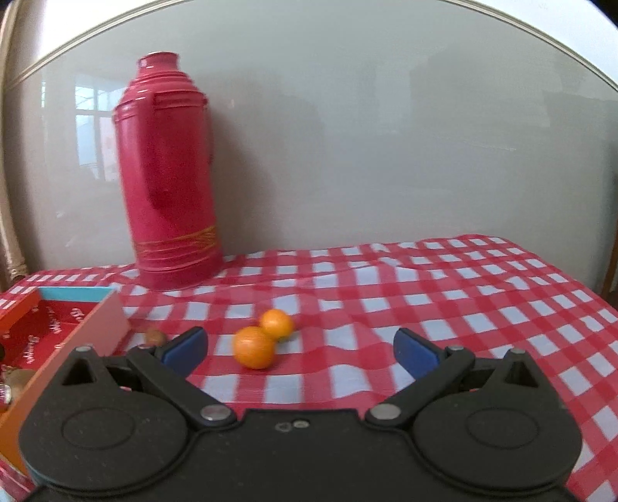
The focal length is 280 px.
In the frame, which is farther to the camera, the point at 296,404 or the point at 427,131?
the point at 427,131

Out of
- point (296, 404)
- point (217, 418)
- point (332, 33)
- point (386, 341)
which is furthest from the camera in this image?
point (332, 33)

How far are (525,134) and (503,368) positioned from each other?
665mm

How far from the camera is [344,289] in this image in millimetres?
364

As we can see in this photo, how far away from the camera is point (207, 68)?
408 millimetres

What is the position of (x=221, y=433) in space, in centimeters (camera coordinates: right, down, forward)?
(-1.6, 3.5, 5.0)

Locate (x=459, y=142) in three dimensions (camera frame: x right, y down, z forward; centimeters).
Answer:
(30.8, -23.3, 46.5)

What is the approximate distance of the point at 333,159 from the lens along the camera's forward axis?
0.479 m

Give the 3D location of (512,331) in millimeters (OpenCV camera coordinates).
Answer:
(231, 76, 245)

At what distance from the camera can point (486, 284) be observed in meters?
0.343

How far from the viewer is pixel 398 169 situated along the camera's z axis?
48.6 centimetres

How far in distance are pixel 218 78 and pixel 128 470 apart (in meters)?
0.539

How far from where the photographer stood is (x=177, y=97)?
0.309 metres

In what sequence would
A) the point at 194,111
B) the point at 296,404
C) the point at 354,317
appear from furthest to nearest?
the point at 194,111 > the point at 354,317 > the point at 296,404

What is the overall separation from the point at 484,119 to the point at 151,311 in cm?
67.8

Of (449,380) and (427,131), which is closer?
(449,380)

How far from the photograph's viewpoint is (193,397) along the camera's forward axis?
6.1cm

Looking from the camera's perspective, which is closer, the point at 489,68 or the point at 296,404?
the point at 296,404

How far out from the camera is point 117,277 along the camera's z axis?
0.419m

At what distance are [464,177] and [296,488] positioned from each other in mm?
595

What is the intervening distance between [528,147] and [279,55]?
0.565 m

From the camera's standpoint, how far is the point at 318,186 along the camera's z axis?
495 millimetres

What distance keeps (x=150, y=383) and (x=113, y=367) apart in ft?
0.068
